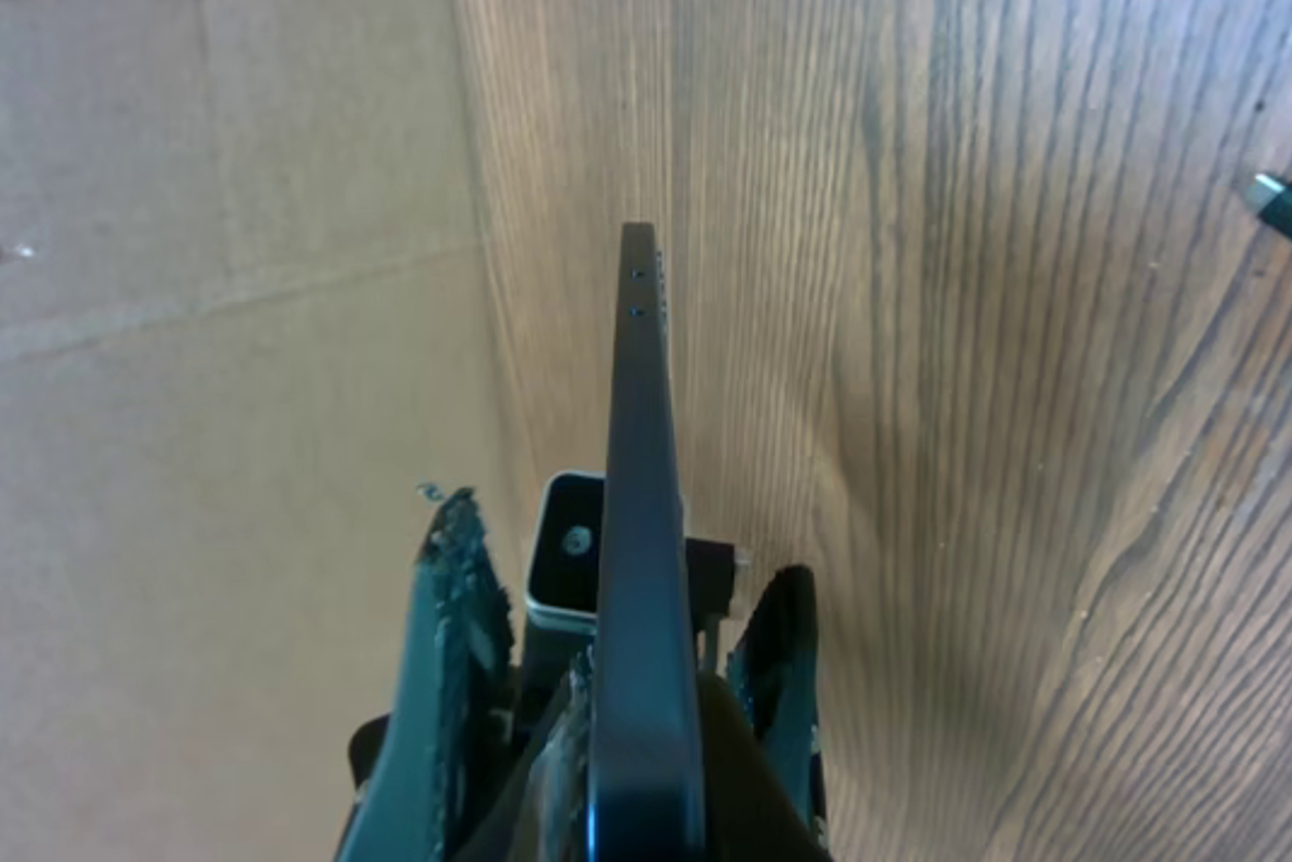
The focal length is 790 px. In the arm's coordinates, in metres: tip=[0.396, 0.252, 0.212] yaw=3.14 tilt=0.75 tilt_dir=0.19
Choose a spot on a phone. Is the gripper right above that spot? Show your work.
Phone: pixel (638, 476)
Going straight down, the gripper lands at: (1170, 253)
Error right in the picture ≈ -0.015 m
Error up in the picture ≈ 0.022 m (as if seen from straight overhead; perspective puts the point's pixel below the landing spot)
Picture right, in the arm's axes = (cos(yaw), sin(yaw)) = (cos(3.14), sin(3.14)) = (-1.000, 0.002)
Picture up, in the arm's axes = (-sin(yaw), cos(yaw)) = (-0.002, -1.000)
Move = error right × picture right + error up × picture up = -0.015 × (-1.000, 0.002) + 0.022 × (-0.002, -1.000) = (0.015, -0.022) m
Target = tip + move = (0.396, 0.252) + (0.015, -0.022) = (0.411, 0.230) m
Length of the move = √(0.015² + (-0.022)²) = 0.027 m
Lined up (within 0.02 m)? 0.027 ≥ 0.02, so no
